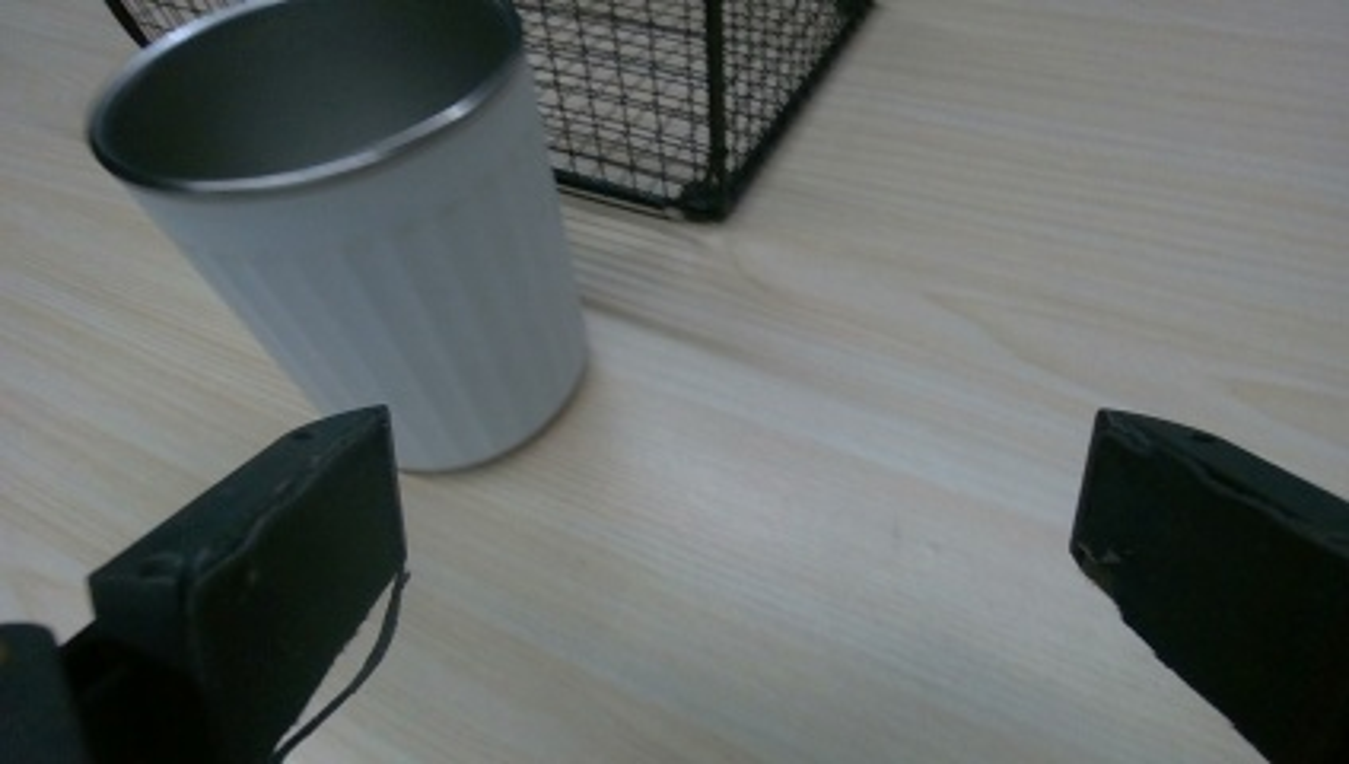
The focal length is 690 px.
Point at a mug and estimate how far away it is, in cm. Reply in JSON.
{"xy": [354, 224], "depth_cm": 12.7}
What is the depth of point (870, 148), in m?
0.278
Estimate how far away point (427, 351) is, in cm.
15.7
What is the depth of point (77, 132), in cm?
33.5
